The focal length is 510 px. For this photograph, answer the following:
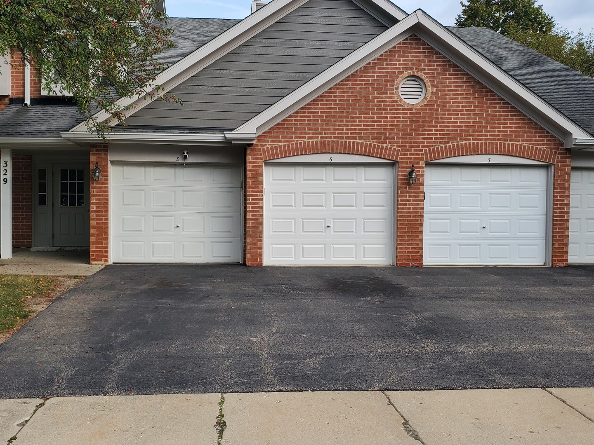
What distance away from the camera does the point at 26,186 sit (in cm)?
1300

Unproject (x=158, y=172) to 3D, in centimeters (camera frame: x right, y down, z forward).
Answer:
(-310, -113, 1130)

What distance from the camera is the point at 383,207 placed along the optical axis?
37.2 ft

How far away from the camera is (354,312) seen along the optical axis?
7.19 meters

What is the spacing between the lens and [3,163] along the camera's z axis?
37.1ft

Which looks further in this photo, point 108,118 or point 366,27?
point 366,27

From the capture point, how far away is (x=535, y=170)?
11.6 metres

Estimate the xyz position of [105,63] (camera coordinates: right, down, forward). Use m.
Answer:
(-3.44, -2.85, 9.05)

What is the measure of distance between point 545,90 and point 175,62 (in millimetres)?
9483

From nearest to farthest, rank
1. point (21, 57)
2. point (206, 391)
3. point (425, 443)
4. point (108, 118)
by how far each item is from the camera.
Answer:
point (425, 443), point (206, 391), point (108, 118), point (21, 57)

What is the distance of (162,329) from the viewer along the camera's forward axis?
6254 mm

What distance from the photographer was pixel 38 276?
9.29 meters

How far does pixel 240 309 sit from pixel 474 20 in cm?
3032

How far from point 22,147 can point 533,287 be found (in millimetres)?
10881

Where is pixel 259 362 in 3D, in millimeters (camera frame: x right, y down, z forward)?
(-378, 1413, 5134)

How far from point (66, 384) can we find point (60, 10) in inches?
241

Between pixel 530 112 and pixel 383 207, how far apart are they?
3.75m

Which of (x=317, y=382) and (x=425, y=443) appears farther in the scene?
(x=317, y=382)

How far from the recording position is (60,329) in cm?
616

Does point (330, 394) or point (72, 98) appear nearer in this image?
point (330, 394)

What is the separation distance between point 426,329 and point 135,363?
11.5ft

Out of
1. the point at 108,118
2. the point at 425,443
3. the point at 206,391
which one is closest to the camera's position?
the point at 425,443

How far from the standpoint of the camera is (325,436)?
145 inches
